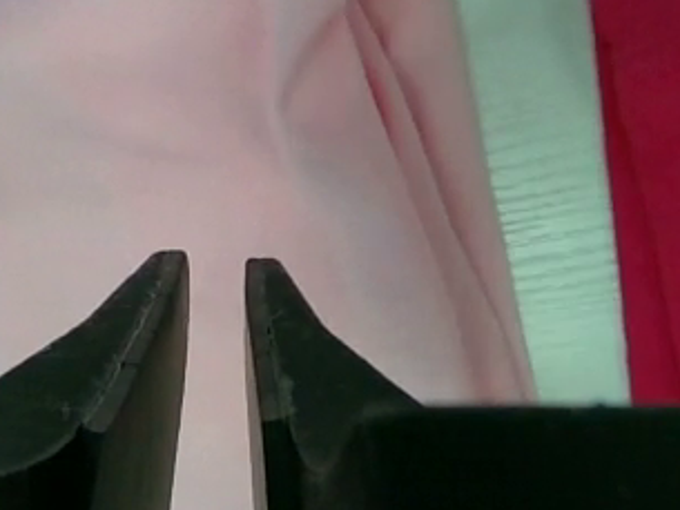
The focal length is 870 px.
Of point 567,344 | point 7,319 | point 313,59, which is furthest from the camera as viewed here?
point 7,319

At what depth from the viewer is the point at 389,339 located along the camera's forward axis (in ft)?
0.707

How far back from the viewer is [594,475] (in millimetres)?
35

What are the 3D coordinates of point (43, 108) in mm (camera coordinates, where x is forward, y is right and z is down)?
(221, -78, -39)

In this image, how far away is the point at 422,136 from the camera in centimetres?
21.5

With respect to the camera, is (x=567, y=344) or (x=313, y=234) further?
(x=567, y=344)

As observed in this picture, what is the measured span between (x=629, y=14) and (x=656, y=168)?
37mm

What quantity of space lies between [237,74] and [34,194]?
0.077 metres

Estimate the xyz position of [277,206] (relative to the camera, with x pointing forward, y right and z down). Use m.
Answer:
(0.217, -0.016, -0.012)

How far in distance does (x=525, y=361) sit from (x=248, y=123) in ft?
0.325

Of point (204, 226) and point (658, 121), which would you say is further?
point (204, 226)

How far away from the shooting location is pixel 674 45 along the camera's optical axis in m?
0.200

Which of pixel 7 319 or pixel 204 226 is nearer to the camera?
pixel 204 226

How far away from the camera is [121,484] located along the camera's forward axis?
83 mm

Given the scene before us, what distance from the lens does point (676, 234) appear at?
0.218 metres

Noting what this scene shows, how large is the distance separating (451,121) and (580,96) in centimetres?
3.1

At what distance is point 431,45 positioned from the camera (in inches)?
8.16

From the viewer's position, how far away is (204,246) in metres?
0.233

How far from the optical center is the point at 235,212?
22.4cm

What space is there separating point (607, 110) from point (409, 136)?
0.047 m

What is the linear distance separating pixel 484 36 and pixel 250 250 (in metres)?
0.080

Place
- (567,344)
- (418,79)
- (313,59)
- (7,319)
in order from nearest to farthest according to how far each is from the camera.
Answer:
(313,59) < (418,79) < (567,344) < (7,319)

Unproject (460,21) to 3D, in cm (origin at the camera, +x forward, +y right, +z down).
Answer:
(21.1, 2.9, -5.7)
